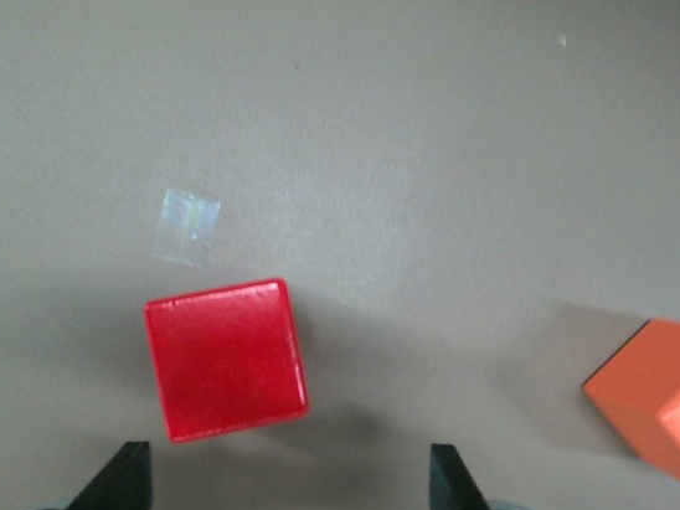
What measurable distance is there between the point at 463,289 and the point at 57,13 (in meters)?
0.214

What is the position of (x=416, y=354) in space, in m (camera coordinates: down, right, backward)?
(0.045, 0.035, -0.219)

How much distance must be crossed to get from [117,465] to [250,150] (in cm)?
13.5

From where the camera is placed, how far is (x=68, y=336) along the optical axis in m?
0.199

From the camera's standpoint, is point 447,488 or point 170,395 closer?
point 447,488

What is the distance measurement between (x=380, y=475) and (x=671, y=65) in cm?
23.9

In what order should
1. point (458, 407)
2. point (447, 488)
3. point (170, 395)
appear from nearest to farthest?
point (447, 488), point (170, 395), point (458, 407)

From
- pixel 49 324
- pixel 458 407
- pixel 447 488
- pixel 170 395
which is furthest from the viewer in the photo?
pixel 458 407

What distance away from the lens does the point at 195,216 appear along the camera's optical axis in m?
0.207

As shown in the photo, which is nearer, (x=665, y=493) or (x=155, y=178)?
(x=155, y=178)

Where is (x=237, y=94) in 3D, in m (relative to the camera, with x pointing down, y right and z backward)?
(-0.070, -0.045, -0.211)

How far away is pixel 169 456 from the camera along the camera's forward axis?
7.98 inches

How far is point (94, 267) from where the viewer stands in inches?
7.92

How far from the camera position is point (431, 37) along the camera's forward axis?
0.224m

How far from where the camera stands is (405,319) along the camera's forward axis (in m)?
0.218

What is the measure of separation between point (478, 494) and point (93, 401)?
16.2 centimetres

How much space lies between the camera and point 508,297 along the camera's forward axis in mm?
225

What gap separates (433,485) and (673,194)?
0.629ft

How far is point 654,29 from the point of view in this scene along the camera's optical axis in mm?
239

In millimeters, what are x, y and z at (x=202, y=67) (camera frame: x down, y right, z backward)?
(-82, -60, -210)

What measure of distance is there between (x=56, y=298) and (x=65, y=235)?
0.027 metres

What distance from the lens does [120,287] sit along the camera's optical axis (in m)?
0.202
